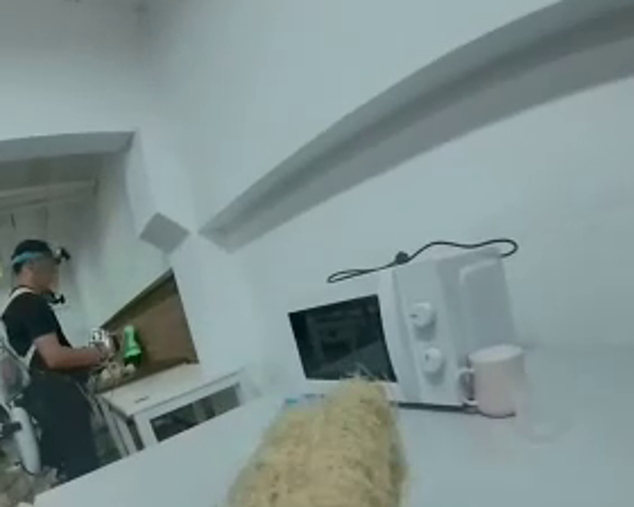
Which has the larger depth value, the spot at pixel (193, 98) or the spot at pixel (515, 84)? Use a full sentence.
Comparing the spot at pixel (515, 84) and the spot at pixel (193, 98), the more distant object is the spot at pixel (193, 98).
Please tell me the depth of the spot at pixel (127, 148) as seen from the camera. Use a full sentence.
Looking through the camera, the spot at pixel (127, 148) is about 1886 millimetres away.
the spot at pixel (578, 155) further from lens than the spot at pixel (148, 440)
no
closer to camera: the spot at pixel (413, 265) or the spot at pixel (143, 159)? Use a full sentence.
For the spot at pixel (413, 265) versus the spot at pixel (143, 159), closer to the camera is the spot at pixel (413, 265).
